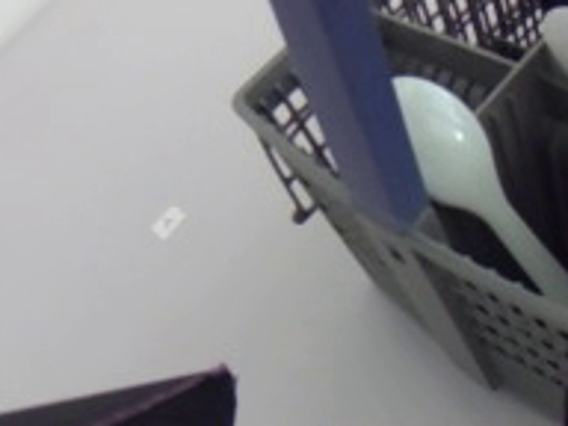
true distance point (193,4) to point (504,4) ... 29.9 centimetres
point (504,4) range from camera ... 26.0 centimetres
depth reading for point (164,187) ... 38.9 centimetres
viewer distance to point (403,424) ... 24.8 centimetres
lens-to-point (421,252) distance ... 15.9 centimetres
